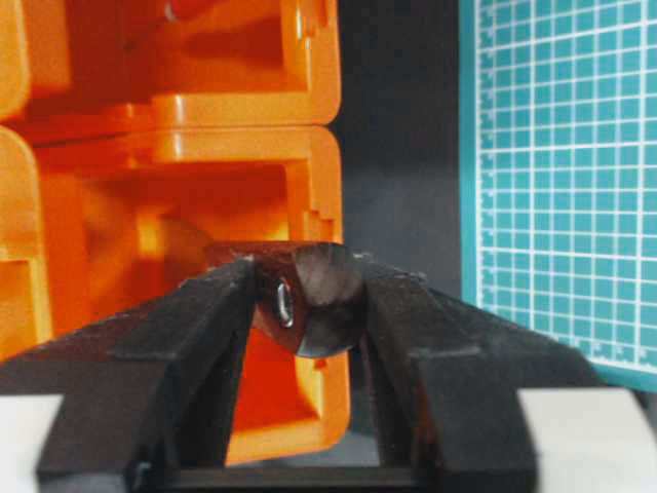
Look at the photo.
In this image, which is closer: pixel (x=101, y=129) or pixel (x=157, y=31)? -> Pixel (x=101, y=129)
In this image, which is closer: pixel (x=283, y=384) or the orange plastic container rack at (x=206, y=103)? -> The orange plastic container rack at (x=206, y=103)
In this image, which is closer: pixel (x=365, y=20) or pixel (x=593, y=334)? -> Pixel (x=593, y=334)
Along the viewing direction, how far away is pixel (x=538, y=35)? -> About 316mm
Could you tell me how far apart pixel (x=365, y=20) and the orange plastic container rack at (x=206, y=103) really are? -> About 220mm
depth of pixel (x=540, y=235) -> About 326mm
